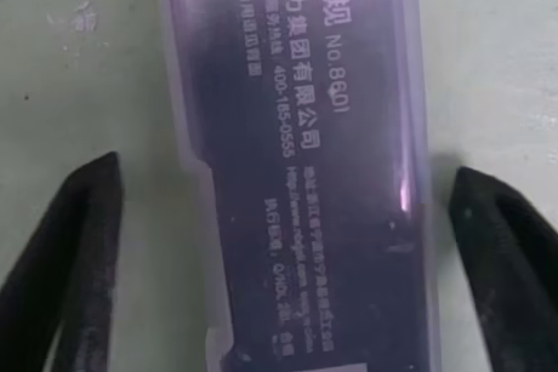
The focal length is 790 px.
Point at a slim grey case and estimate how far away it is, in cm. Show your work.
Position in the image: (295, 263)
Endpoints: (212, 206), (428, 190)
Size in the image = √((428 - 212)² + (206 - 190)²) = 217 px
Physical size ≈ 3.2 cm
Depth = focal length × physical size / size in the image = 790 × 3.2 / 217 = 11.6 cm
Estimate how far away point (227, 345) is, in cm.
11.8
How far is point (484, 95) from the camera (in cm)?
12.5
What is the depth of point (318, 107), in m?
0.111
